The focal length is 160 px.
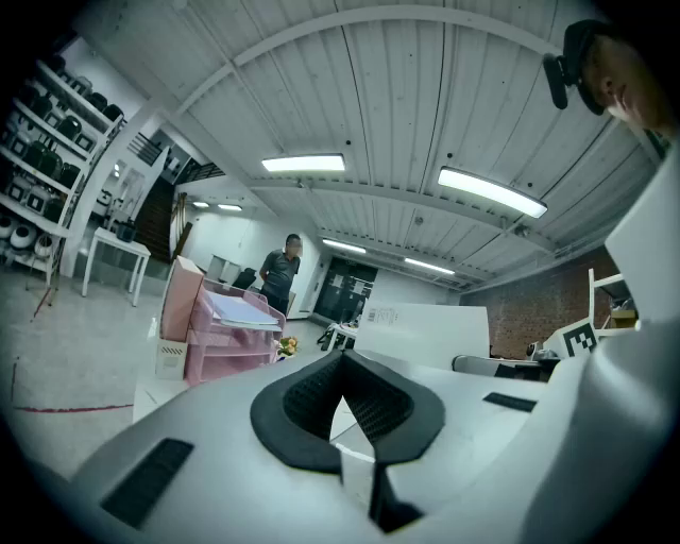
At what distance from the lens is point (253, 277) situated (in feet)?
10.46

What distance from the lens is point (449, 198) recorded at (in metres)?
1.88

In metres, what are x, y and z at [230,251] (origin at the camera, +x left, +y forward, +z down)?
(3.132, 3.985, -0.559)

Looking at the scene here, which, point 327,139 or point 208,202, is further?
point 208,202

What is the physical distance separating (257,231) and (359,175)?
123.85 inches

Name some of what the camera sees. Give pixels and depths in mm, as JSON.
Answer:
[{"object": "notebook", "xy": [242, 309], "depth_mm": 483}]

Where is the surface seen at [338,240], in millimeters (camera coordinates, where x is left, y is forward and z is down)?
(77, 4339, -835)

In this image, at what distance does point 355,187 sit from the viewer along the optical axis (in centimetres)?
230.2

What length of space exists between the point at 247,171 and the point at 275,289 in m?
2.69

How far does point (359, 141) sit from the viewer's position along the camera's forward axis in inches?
61.98

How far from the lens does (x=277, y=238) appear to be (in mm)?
3842

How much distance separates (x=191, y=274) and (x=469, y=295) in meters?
6.04

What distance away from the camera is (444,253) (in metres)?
3.39

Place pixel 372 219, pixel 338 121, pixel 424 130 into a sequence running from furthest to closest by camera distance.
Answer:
1. pixel 372 219
2. pixel 338 121
3. pixel 424 130

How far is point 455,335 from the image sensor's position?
0.609 ft

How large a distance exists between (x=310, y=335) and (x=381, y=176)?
376.1 centimetres

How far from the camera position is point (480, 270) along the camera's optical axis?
11.038 ft

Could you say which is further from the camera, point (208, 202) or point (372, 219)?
point (208, 202)
